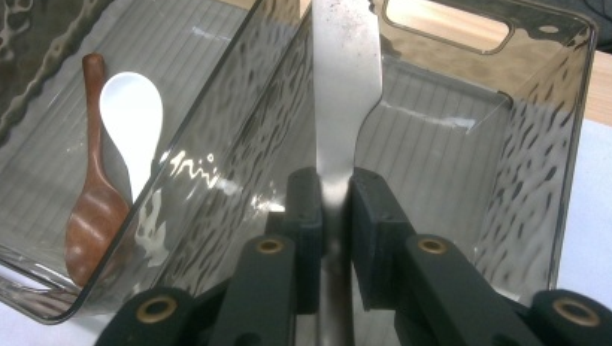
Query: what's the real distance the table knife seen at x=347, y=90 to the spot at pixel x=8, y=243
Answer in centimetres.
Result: 25.6
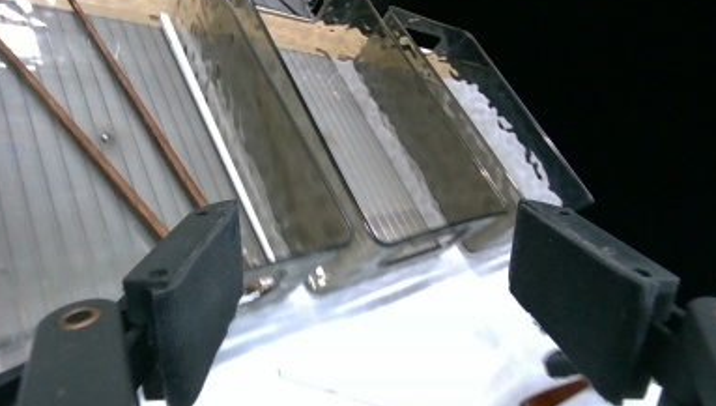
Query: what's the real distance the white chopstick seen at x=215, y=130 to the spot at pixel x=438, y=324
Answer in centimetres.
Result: 22.2
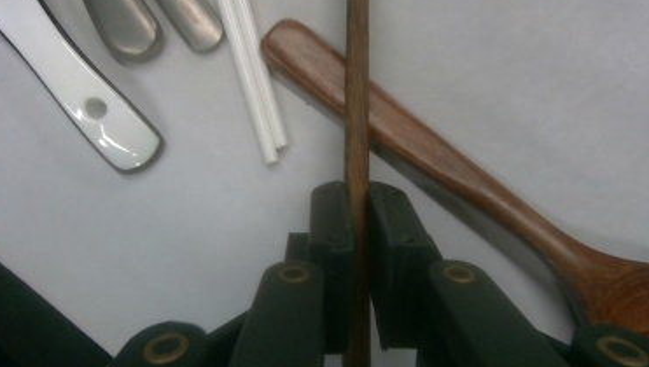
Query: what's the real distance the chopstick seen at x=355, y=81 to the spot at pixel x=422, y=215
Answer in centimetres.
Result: 4.5
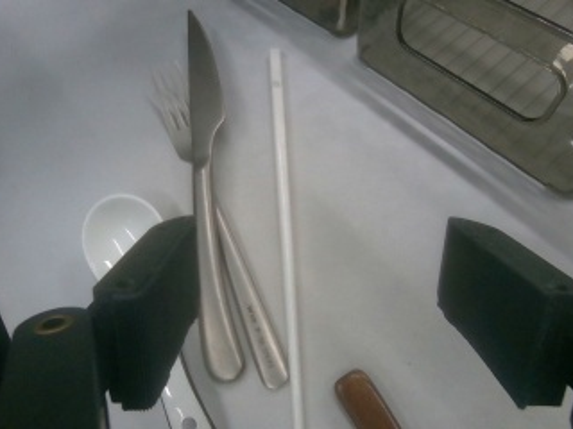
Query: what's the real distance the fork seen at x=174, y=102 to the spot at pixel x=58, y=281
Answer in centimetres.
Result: 12.8
